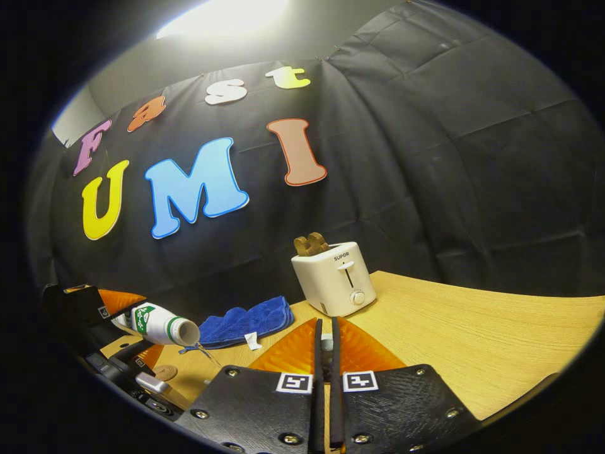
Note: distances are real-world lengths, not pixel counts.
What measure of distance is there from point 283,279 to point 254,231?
19.6 cm

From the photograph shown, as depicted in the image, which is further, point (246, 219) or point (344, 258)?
point (246, 219)

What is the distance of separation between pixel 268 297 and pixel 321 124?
82.2cm

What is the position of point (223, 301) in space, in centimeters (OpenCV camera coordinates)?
(-26.0, 26.9, 57.3)

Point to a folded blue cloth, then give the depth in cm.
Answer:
[244, 321], 43.0 cm

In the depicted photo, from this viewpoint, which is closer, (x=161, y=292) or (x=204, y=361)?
(x=204, y=361)

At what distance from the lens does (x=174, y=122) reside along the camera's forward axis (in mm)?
638

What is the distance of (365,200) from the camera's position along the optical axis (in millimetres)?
712

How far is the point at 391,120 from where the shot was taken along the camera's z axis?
589mm

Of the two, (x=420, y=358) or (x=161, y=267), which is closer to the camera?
(x=420, y=358)

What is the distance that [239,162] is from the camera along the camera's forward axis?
0.66m

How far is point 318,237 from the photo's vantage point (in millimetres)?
489

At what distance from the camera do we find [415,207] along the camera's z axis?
0.57 metres

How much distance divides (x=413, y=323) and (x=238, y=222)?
1.854 ft

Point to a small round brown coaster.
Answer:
(165, 372)

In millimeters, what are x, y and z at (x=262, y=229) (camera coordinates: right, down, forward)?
(-129, 8, 640)

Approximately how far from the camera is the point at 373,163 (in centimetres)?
69.2

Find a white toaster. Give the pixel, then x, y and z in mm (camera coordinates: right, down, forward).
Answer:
[335, 277], at (64, 113, 377)

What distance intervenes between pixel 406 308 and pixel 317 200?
50.8 centimetres

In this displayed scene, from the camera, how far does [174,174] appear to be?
1.950 ft
